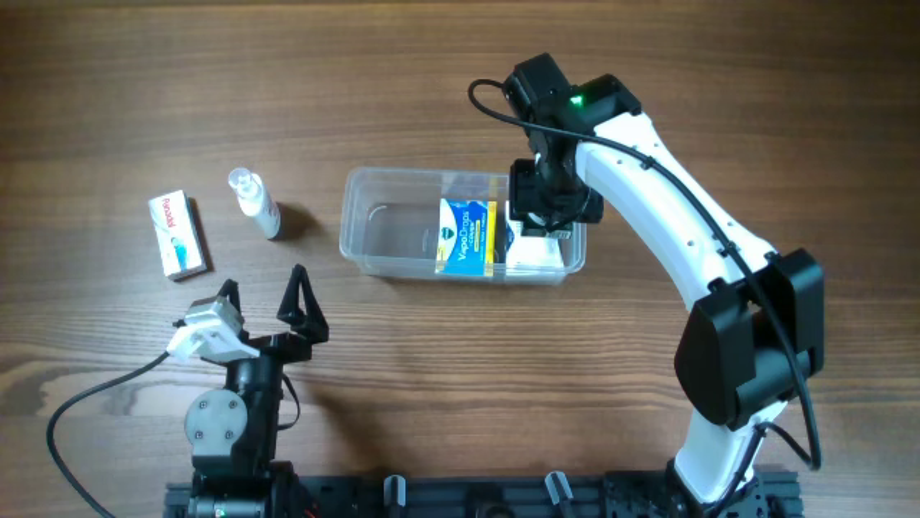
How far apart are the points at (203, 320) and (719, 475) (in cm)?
55.6
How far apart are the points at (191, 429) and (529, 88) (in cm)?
44.8
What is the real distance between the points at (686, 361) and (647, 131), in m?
0.190
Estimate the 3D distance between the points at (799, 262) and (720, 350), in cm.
8.4
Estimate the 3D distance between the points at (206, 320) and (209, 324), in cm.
0.6
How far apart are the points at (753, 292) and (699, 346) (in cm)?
6.3
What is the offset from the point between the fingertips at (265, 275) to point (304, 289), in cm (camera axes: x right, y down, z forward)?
5.0, 1.5, -2.2
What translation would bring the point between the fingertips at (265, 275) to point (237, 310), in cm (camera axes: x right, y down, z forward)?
-3.7, 4.1, 1.8
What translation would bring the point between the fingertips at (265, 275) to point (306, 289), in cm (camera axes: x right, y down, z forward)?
5.3, 1.5, -2.4
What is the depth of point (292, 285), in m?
0.707
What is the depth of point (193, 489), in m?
0.643
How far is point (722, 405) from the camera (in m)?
0.483
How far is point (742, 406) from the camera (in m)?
0.487
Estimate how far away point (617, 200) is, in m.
0.558
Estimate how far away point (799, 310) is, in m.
0.463
